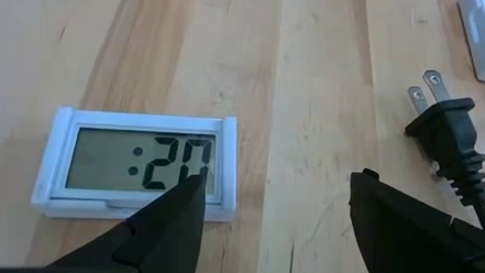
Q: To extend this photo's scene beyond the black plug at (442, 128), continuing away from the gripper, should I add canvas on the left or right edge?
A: right
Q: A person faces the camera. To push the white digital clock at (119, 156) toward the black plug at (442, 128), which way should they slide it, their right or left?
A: left
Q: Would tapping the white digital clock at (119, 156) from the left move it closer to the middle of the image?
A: yes
